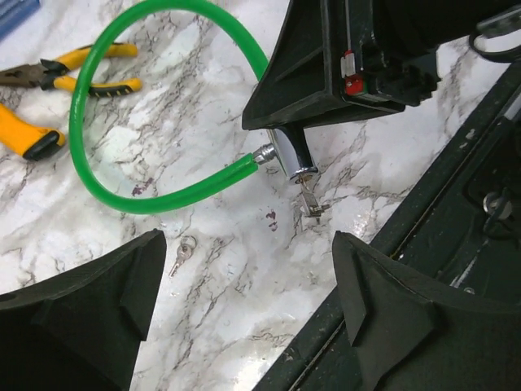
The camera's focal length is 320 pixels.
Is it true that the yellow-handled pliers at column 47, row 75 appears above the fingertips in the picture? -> Yes.
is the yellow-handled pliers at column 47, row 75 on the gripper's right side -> No
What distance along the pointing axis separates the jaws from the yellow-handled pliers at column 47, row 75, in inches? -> Estimated 8.6 in.
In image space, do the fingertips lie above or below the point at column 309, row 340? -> In the frame, the fingertips are above the point at column 309, row 340.
